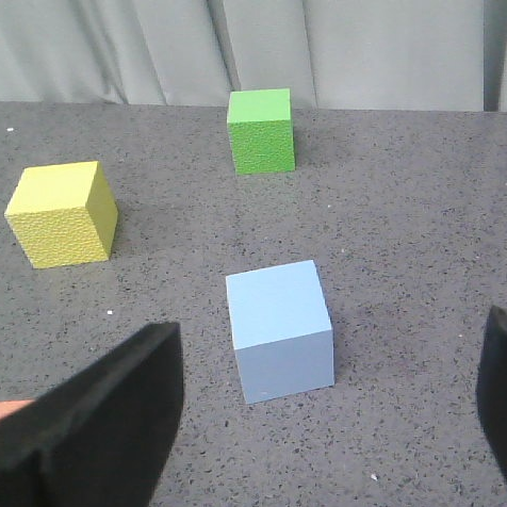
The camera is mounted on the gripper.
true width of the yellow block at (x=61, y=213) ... 91 mm.
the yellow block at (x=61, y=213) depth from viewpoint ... 407 mm.
